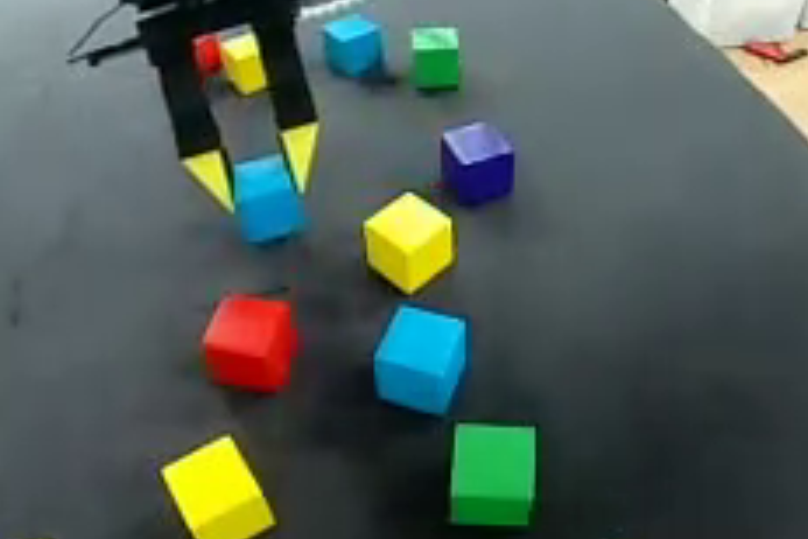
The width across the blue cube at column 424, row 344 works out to thirty-six millimetres.
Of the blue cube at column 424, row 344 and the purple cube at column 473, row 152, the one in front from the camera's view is the blue cube.
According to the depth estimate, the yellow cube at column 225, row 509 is two hundred sixty-two millimetres from the camera.
